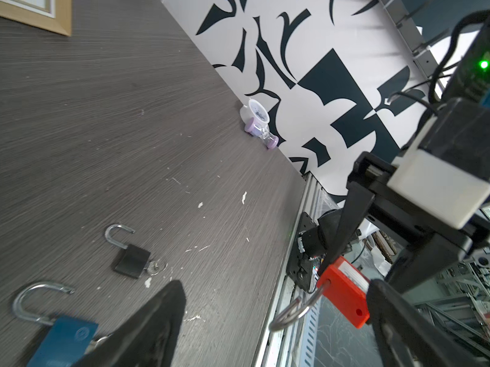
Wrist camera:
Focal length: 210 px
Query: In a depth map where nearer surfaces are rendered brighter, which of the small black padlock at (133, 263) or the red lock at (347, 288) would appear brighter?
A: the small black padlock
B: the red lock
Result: B: the red lock
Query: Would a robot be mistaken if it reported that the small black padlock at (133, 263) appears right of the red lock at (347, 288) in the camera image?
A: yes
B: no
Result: A: yes
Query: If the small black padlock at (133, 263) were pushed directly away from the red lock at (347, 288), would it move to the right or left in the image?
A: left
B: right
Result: A: left
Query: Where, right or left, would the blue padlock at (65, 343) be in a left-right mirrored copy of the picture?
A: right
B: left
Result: A: right
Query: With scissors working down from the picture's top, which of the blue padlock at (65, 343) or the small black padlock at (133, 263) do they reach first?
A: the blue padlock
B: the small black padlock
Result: B: the small black padlock
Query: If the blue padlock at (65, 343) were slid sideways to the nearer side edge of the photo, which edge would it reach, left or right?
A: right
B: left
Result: B: left
